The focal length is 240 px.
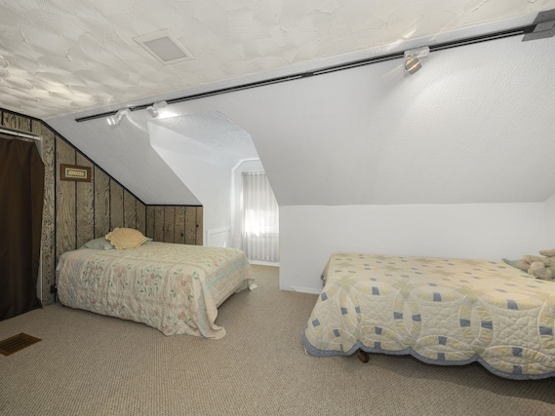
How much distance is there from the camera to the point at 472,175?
257cm

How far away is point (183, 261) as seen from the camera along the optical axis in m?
2.59

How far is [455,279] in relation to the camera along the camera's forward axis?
6.85 feet

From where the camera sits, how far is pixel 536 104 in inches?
75.1

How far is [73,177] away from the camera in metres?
3.11

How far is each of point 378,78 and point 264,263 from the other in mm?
3785

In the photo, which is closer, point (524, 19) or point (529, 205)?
point (524, 19)

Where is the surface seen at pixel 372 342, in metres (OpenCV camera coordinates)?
(0.72, 1.04, 1.90)

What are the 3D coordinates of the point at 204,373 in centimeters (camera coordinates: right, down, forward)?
(-55, 124, 177)

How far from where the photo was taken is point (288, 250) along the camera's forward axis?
3.49 m

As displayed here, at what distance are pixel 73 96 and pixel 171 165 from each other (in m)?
1.29

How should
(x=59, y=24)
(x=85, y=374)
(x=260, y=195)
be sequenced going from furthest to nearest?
(x=260, y=195) → (x=85, y=374) → (x=59, y=24)

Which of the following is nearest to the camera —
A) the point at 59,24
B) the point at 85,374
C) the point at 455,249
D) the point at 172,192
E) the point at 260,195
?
the point at 59,24

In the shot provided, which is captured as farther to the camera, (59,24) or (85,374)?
(85,374)

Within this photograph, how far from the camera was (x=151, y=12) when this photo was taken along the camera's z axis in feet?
3.98

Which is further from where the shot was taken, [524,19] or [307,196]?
[307,196]

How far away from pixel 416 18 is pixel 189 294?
8.64ft

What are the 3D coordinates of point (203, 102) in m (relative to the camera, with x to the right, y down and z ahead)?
(-0.71, -0.99, 2.25)

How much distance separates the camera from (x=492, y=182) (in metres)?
2.61

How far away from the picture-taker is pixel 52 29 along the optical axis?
52.3 inches

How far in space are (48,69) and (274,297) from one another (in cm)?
317

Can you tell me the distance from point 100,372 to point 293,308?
190cm

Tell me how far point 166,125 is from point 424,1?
9.05 feet
